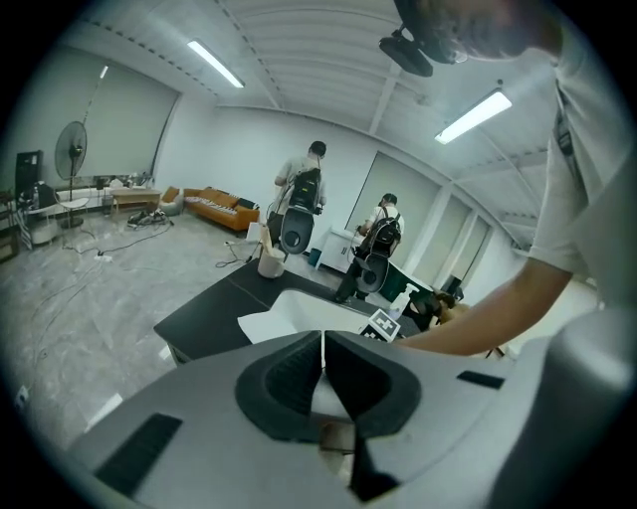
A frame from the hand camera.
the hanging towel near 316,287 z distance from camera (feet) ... hanging towel not visible
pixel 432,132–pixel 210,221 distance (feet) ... 15
